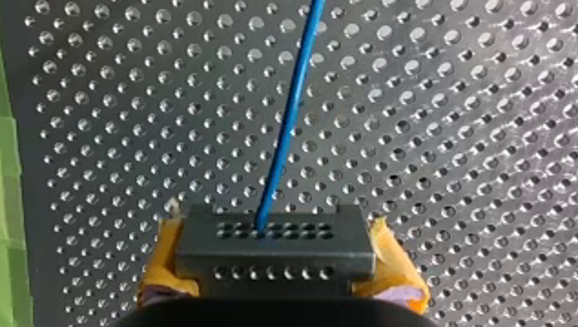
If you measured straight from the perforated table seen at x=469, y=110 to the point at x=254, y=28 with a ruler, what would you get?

0.147 m

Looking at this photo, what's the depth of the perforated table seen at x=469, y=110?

0.357 m

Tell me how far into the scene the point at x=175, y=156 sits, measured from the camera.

0.388 m

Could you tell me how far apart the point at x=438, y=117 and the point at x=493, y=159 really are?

0.049 m

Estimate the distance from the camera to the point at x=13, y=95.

0.378 m

